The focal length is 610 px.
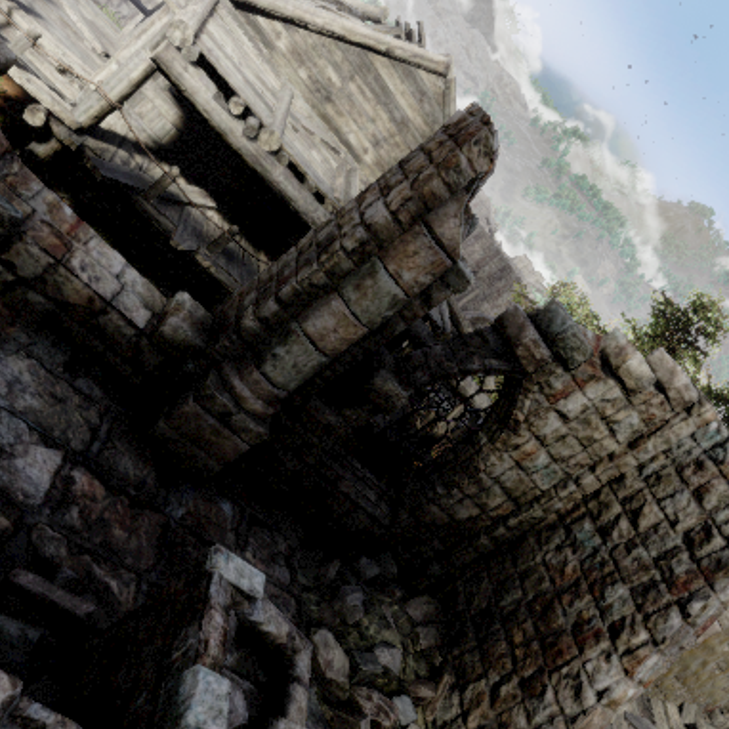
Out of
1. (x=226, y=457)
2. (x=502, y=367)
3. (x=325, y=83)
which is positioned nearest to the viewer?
(x=226, y=457)

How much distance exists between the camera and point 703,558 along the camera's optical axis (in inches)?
297

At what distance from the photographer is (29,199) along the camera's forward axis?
7148 millimetres

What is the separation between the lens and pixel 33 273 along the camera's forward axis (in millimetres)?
7149

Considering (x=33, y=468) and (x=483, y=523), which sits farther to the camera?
(x=483, y=523)

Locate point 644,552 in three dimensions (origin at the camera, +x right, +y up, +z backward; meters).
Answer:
(3.93, -2.64, -8.13)

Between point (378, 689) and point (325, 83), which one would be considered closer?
point (378, 689)

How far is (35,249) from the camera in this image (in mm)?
7012

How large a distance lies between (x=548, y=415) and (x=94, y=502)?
6040 mm

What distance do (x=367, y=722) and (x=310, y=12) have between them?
13.2 m

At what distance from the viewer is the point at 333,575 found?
865cm

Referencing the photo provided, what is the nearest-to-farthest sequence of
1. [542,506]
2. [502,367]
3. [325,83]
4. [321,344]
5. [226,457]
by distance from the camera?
1. [321,344]
2. [226,457]
3. [502,367]
4. [542,506]
5. [325,83]

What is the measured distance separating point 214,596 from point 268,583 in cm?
429

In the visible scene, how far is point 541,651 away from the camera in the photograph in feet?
26.6

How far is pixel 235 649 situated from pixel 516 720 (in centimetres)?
530

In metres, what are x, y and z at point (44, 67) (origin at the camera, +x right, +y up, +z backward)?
(-5.91, 5.47, -12.27)

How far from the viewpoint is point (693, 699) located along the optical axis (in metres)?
13.8

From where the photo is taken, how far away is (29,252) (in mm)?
7029

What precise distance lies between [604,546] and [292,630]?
5.76 m

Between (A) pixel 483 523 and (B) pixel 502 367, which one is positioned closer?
(B) pixel 502 367

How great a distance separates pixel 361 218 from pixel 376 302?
1.01 metres

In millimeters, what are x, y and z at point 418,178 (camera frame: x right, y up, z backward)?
(623, 2013, -6843)

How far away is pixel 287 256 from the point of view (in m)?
8.12
